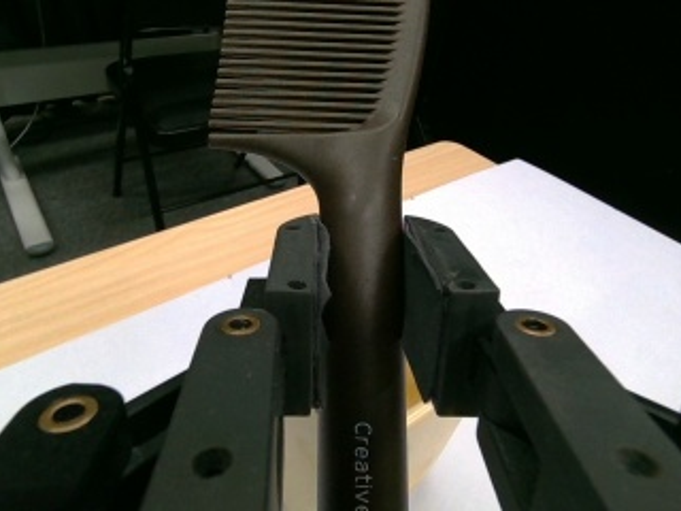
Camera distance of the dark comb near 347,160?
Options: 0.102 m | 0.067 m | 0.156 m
0.102 m
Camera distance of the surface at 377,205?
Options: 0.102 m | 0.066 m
0.102 m
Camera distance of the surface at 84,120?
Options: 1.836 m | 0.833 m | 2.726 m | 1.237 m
1.836 m
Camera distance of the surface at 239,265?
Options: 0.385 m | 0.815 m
0.385 m
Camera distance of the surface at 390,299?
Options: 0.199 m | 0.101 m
0.101 m
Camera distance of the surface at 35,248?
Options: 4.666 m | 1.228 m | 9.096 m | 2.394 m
1.228 m
